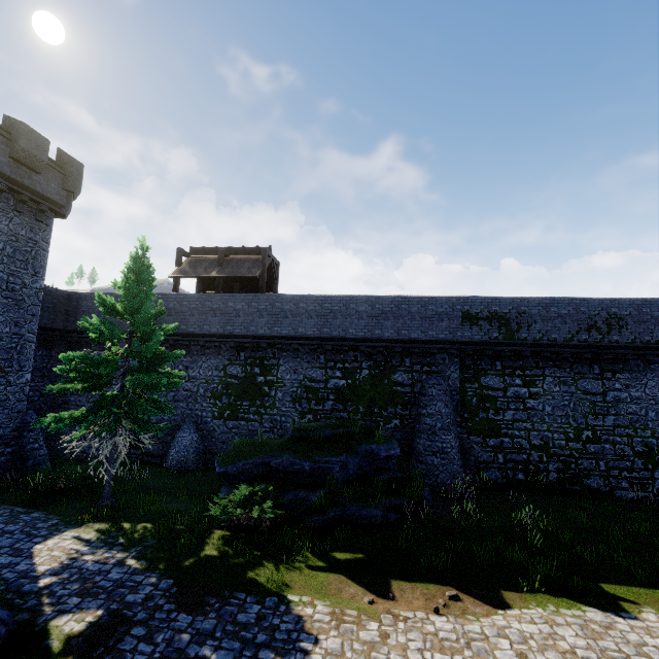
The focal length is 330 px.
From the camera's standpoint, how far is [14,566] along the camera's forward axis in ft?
29.6

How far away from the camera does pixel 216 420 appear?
20.1 metres

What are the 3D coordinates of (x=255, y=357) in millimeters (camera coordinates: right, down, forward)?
(-4535, 1744, 20297)

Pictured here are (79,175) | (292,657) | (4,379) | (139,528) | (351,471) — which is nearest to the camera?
(292,657)

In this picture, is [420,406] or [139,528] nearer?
[139,528]

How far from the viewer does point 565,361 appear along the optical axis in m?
17.9

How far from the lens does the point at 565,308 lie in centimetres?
1791

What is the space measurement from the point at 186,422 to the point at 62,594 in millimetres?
12529

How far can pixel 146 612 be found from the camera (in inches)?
292

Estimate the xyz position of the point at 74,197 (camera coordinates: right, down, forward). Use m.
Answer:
(-14.77, -7.67, 19.09)

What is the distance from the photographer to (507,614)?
8.09 m

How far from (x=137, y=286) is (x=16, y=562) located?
9.11m

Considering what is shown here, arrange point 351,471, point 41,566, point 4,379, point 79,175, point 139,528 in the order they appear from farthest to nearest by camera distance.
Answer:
1. point 79,175
2. point 4,379
3. point 351,471
4. point 139,528
5. point 41,566

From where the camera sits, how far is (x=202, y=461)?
1977cm

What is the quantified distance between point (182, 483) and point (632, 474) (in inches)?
903

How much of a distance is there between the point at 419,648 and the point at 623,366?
1806 cm

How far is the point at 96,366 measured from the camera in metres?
12.2

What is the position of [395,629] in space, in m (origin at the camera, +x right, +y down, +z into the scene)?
(1.47, 6.65, 7.30)

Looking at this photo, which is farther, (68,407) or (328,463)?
(68,407)

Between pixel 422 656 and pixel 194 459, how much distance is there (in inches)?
631

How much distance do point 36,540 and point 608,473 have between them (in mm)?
24618

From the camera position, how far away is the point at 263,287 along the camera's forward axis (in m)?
21.2

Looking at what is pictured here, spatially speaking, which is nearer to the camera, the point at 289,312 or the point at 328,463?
the point at 328,463
